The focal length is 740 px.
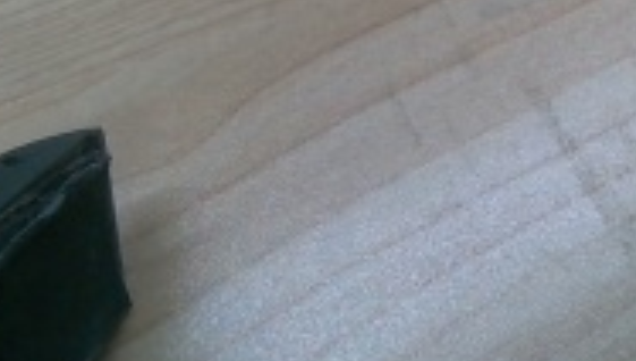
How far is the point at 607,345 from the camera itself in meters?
0.09

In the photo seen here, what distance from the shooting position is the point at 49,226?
7.4 cm

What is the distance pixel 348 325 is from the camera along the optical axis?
97mm

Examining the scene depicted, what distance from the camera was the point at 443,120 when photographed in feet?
0.35

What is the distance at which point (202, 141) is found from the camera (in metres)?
0.11

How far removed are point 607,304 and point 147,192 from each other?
2.53 inches

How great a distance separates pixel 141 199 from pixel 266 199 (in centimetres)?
1.8

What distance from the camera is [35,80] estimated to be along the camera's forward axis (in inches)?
4.56

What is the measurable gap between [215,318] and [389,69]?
1.69 inches

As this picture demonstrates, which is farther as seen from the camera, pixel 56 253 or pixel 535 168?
pixel 535 168

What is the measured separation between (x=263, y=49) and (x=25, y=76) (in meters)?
0.04

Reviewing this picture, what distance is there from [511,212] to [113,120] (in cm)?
5.9

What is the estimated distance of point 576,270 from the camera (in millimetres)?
96

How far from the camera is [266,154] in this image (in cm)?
10.7

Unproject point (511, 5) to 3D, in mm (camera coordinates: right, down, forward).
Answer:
(30, -27, 111)

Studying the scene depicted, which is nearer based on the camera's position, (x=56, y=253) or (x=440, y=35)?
(x=56, y=253)

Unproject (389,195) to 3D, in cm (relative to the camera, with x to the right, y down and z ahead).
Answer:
(1.0, 0.2, 10.3)

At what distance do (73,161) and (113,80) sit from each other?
37mm

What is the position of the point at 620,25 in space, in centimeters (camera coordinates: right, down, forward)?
(4.7, -2.4, 10.8)

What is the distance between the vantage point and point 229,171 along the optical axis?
107 mm

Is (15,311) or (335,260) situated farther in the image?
(335,260)
